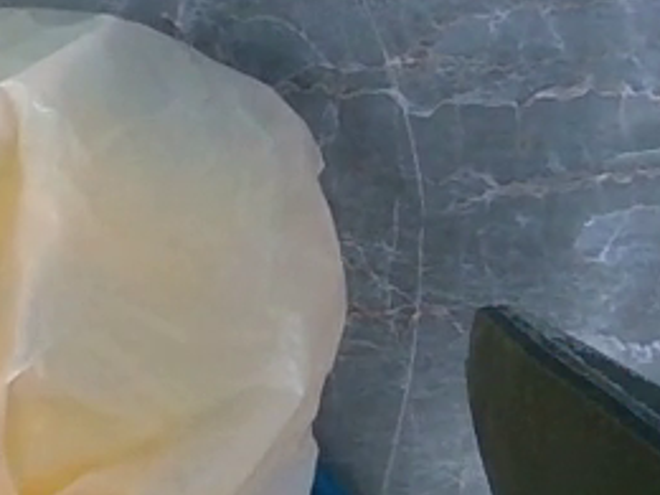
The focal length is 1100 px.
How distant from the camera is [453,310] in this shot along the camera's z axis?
0.278m

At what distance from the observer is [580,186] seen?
10.81 inches

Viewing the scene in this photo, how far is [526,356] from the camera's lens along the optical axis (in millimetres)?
131

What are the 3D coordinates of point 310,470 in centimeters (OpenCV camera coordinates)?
(-0.5, 5.3, 26.4)

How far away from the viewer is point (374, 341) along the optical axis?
279 millimetres

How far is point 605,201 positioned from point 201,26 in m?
0.107

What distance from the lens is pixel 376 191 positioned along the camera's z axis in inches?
10.92

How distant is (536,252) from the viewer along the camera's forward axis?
0.905 ft

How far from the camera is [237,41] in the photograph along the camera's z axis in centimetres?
27.7

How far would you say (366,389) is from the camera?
11.04 inches

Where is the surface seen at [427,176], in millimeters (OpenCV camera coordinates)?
(23, -18, 276)

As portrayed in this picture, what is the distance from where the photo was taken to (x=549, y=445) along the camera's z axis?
0.410 feet

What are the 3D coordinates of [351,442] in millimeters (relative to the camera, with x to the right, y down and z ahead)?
(4, 49, 281)
